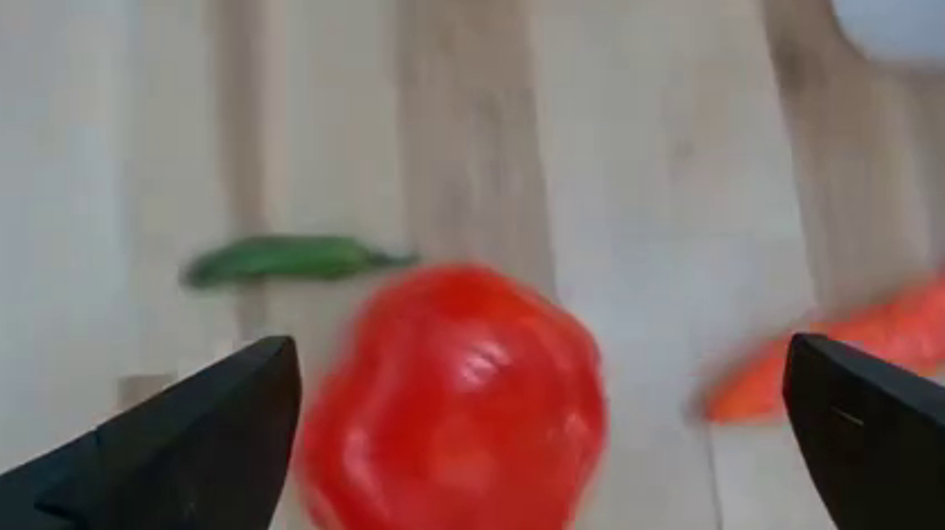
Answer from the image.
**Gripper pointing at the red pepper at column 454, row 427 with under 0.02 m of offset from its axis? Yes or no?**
no

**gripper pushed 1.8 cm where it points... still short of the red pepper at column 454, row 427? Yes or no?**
yes

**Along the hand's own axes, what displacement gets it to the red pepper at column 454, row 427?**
left: 0.015 m, then down: 0.040 m, then forward: 0.044 m

